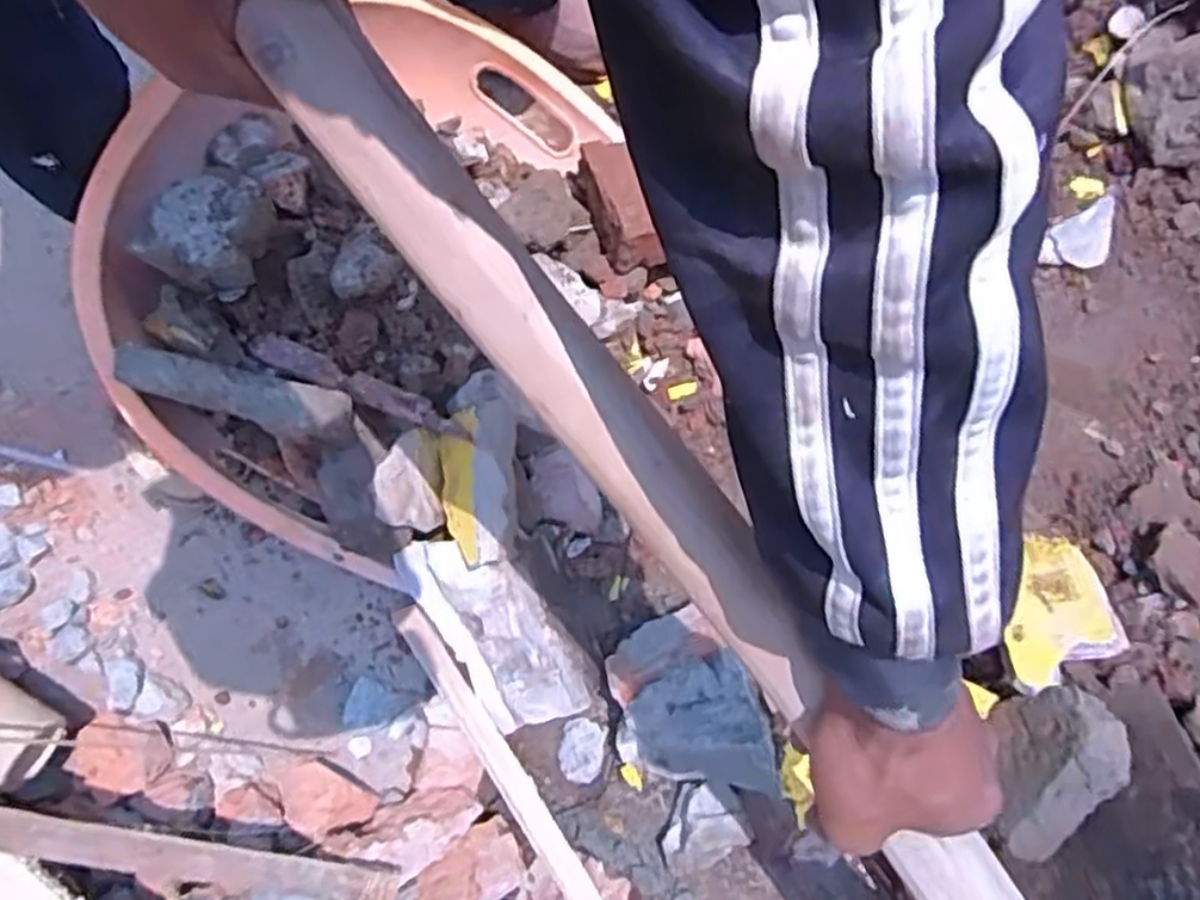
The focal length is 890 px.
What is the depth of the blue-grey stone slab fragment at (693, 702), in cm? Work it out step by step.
Edge pixels: (687, 605), (771, 798)
Real size ≈ 13.8 cm
Apparent size = sqrt((771 - 687)^2 + (798 - 605)^2) = 210 px
Distance = focal length * real size / apparent size = 890 * 13.8 / 210 = 58.5 cm
